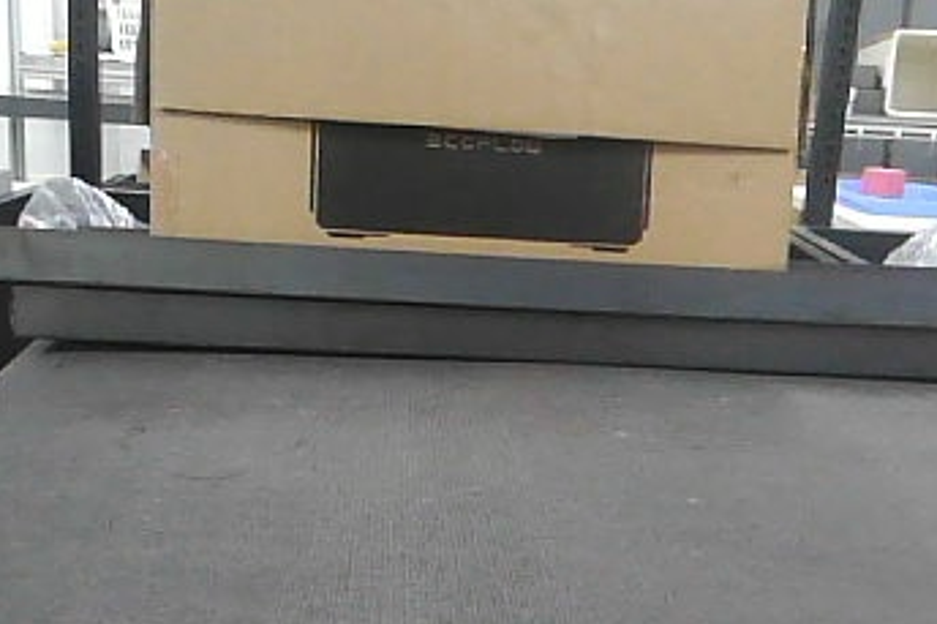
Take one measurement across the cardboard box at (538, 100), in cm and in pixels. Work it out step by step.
Real size ≈ 48.9 cm
Edge pixels: (142, 75), (800, 118)
Size in pixels = √((800 − 142)² + (118 − 75)²) = 659 px
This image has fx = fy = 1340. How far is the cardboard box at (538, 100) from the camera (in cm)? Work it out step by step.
Distance from the camera = focal length × real size ÷ size in pixels = 1340 × 48.9 ÷ 659 = 99.4 cm
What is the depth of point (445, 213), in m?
1.007
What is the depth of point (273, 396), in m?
0.846
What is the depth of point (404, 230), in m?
1.009
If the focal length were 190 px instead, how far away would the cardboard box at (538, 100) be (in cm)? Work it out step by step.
Distance from the camera = focal length × real size ÷ size in pixels = 190 × 48.9 ÷ 659 = 14.1 cm
